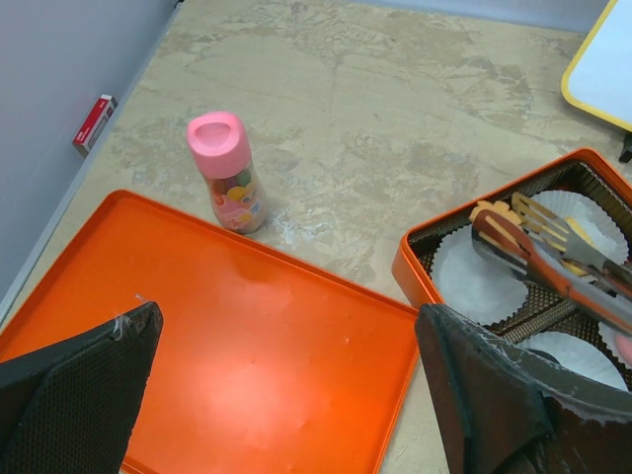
In the direction the fingers point, how far is the orange lid ahead of the jaws? Tell me briefly. -> 8.3 cm in the pointing direction.
Moving forward 7.5 cm along where it's aimed, does the hand stay short of the pink-capped bottle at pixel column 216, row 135? -> yes
Looking at this frame, should the TCP go left to align with the pink-capped bottle? -> yes
